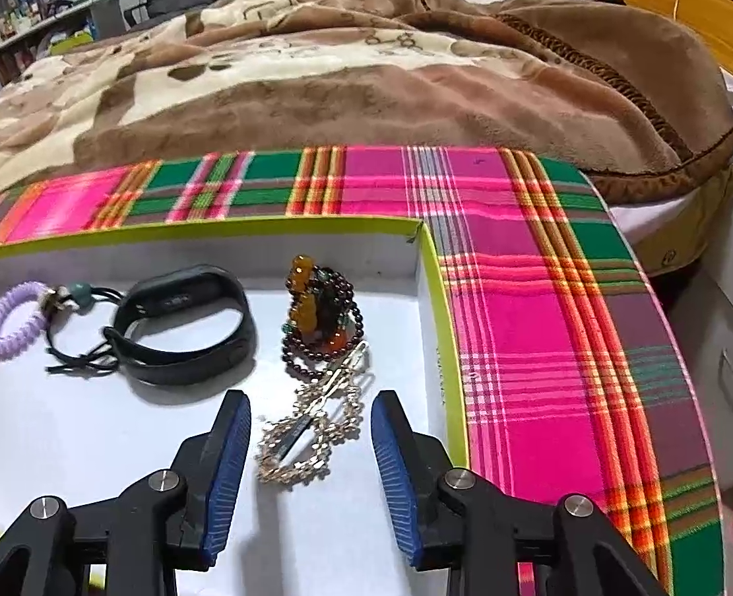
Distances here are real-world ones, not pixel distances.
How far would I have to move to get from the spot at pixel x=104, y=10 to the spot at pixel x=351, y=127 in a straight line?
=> 216.4cm
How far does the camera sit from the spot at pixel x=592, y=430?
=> 14.1cm
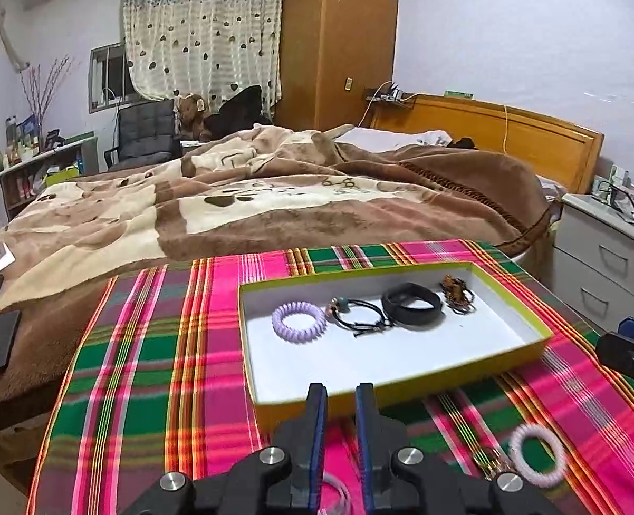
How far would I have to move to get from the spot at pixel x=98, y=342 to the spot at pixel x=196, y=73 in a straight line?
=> 252.2cm
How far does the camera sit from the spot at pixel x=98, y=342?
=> 26.9cm
